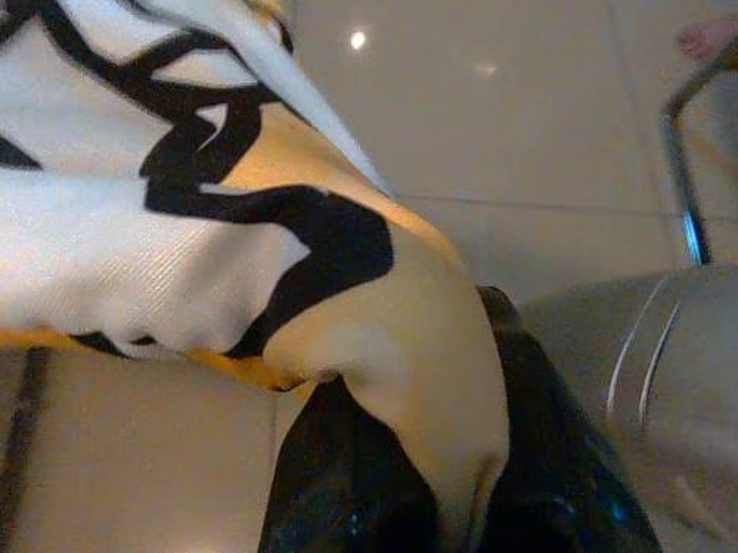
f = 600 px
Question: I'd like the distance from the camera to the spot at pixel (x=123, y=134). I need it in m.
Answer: 0.093m

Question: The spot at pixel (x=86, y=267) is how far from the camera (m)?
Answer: 0.071m

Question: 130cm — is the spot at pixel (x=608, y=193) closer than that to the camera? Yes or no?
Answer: yes

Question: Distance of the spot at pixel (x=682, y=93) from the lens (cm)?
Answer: 94.9cm

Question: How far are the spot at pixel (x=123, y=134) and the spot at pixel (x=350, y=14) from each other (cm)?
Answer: 84.9cm

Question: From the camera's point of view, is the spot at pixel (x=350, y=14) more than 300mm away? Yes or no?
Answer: yes

